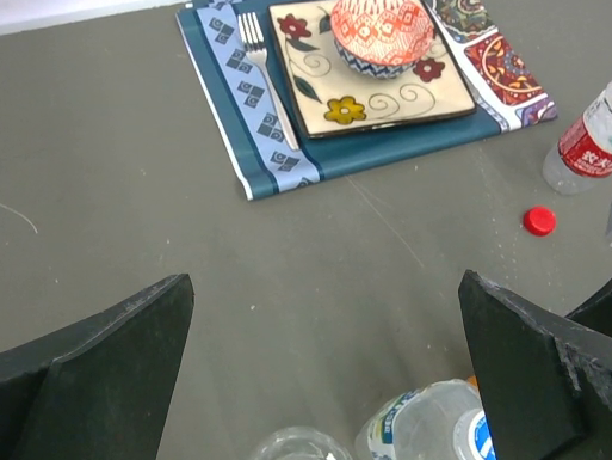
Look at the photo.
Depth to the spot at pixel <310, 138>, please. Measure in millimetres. About 504 mm.
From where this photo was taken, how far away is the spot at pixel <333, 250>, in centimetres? About 47.0 cm.
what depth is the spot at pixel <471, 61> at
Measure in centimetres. About 59.3 cm.
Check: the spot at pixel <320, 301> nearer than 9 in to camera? No.
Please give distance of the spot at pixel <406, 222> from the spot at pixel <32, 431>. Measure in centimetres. About 44.3 cm.
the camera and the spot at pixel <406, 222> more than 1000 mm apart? No.
